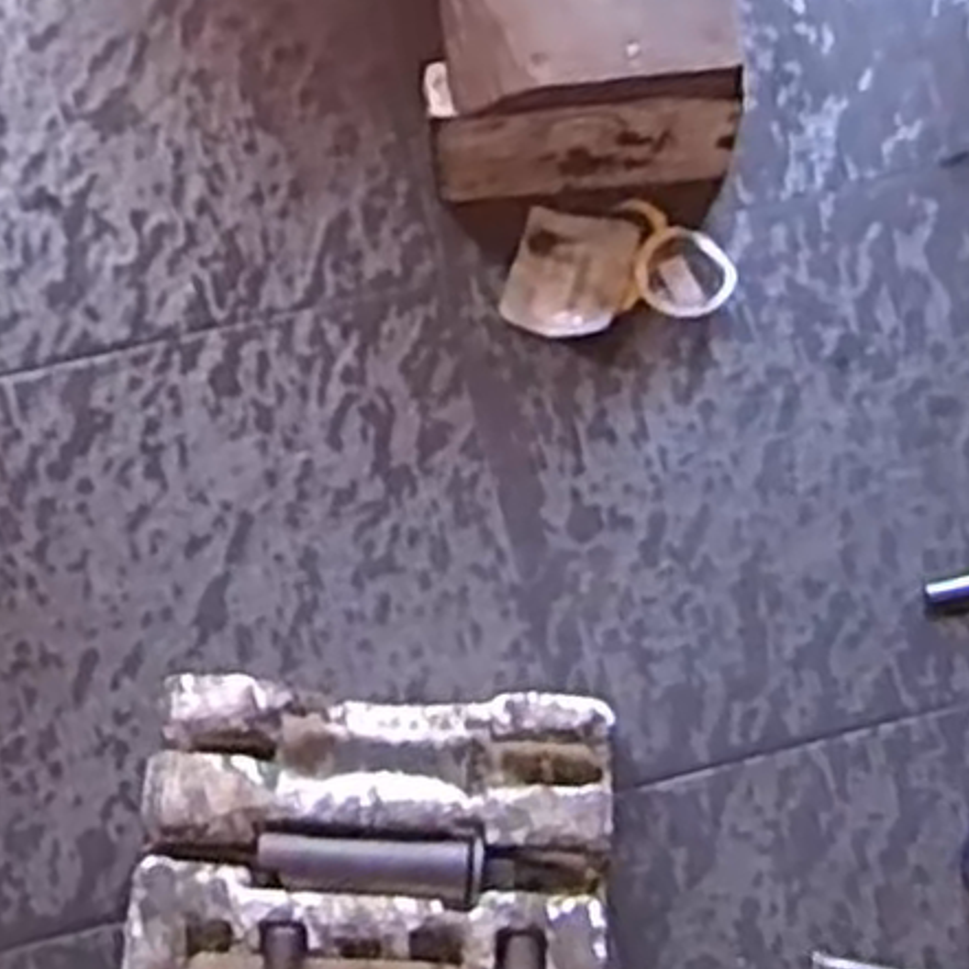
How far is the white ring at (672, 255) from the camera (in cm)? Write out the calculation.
Endpoints: (634, 275), (738, 275)
Physical span ≈ 5.7 cm
Span in the image = 738 − 634 = 104 px
Focal length ≈ 1480 px
Distance = focal length × physical span ÷ span in the image = 1480 × 5.7 ÷ 104 = 81.1 cm
